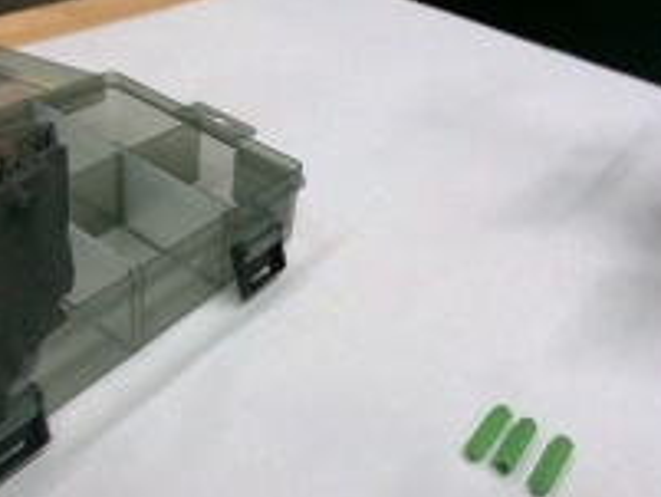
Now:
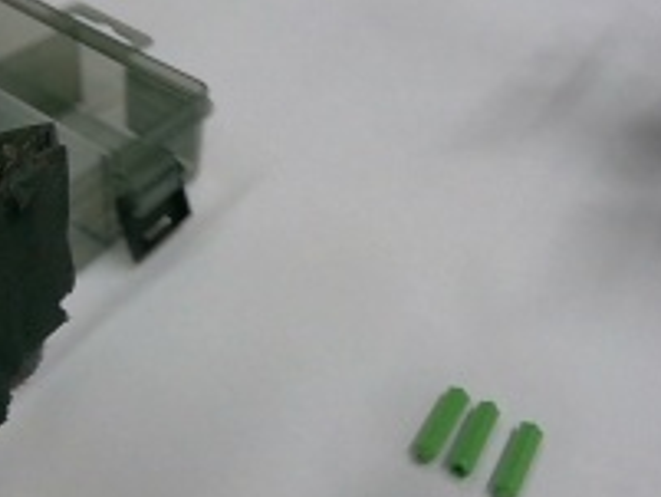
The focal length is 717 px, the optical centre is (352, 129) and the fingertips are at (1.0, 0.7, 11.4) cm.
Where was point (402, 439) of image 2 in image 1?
[456, 443]
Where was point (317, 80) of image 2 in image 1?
[388, 167]
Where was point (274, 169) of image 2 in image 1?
[352, 236]
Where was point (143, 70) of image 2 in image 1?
[250, 153]
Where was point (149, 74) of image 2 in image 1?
[255, 155]
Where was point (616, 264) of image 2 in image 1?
[644, 319]
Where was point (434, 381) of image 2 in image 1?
[484, 400]
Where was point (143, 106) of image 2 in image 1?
[247, 182]
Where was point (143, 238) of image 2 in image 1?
[249, 281]
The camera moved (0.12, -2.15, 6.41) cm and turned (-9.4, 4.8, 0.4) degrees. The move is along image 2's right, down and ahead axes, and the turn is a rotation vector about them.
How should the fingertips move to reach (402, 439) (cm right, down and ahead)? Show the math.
In image 1: (456, 443)
Lens distortion: small
Corrected for the turn = (456, 443) rotated by (9.4, -4.8, -0.4) degrees = (393, 309)
Shift in y = 309 − 439 = -130 px
Pixels from centre = 309 − 129 = 180 px
Depth = (focal length × move down − pixels from centre × move ahead) ÷ shift = (717 × (-2.15) − 180 × 6.41) ÷ (-130) = (-1541.55 − 1153.8) ÷ (-130) = -2695.35 ÷ (-130) = 20.7 cm
Right of the camera = (x − centre x) × depth ÷ focal length = (402 − 352) × 20.7 ÷ 717 = 1.4 cm
Down from the camera = (y − centre y) × depth ÷ focal length = (439 − 129) × 20.7 ÷ 717 = 8.9 cm
From the fingertips = (right, down, depth) − fingertips = (1.4, 8.9, 20.7) − (1.0, 0.7, 11.4) = (0.4, 8.2, 9.3) cm
Is that point where the fingertips would close? no
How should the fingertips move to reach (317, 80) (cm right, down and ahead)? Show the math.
In image 1: (388, 167)
Lens distortion: small
Corrected for the turn = (388, 167) rotated by (9.4, -4.8, -0.4) degrees = (328, 49)
Shift in y = 49 − 80 = -31 px
Pixels from centre = 49 − 129 = -80 px
Depth = (focal length × move down − pixels from centre × move ahead) ÷ shift = (717 × (-2.15) − (-80) × 6.41) ÷ (-31) = (-1541.55 − (-512.8)) ÷ (-31) = -1028.75 ÷ (-31) = 33.2 cm
Right of the camera = (x − centre x) × depth ÷ focal length = (317 − 352) × 33.2 ÷ 717 = -1.6 cm
Down from the camera = (y − centre y) × depth ÷ focal length = (80 − 129) × 33.2 ÷ 717 = -2.3 cm
From the fingertips = (right, down, depth) − fingertips = (-1.6, -2.3, 33.2) − (1.0, 0.7, 11.4) = (-2.6, -3.0, 21.8) cm
Is that point where the fingertips would close? no
